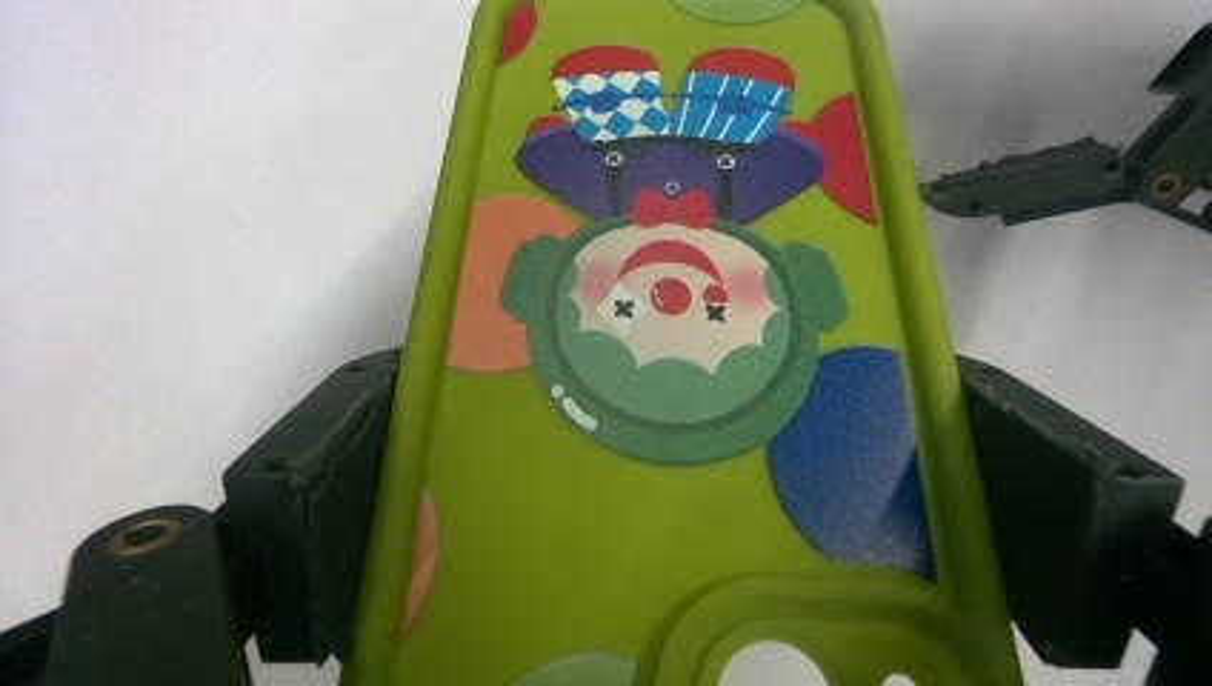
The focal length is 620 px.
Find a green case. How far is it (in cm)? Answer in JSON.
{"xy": [678, 484], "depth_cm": 7.6}
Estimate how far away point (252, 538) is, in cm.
6.1
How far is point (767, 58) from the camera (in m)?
0.106
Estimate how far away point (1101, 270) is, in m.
0.209
